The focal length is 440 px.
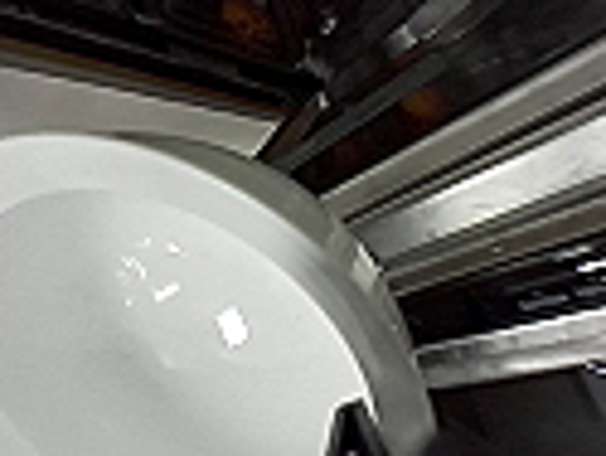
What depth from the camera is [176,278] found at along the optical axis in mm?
166

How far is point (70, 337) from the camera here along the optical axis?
0.578 ft

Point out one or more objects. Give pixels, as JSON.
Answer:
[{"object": "large white bowl", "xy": [157, 303]}]

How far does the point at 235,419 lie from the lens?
6.99 inches

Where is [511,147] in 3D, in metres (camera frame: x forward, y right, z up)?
(0.227, 0.110, 0.042)

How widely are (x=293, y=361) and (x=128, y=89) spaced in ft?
1.859

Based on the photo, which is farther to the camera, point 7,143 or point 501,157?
point 501,157

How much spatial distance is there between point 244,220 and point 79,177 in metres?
0.048

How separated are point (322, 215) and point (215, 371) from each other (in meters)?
0.096

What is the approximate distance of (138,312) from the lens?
0.177m

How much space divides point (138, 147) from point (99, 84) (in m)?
0.561

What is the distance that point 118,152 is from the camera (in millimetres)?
108

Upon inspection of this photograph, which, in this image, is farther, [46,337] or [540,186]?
[540,186]

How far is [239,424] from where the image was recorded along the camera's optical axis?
17.7cm

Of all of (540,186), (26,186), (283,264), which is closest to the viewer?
(283,264)

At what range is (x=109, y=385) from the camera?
18.2 cm

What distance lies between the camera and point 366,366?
0.107 m

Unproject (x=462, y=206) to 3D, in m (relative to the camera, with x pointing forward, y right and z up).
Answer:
(0.251, 0.093, 0.013)
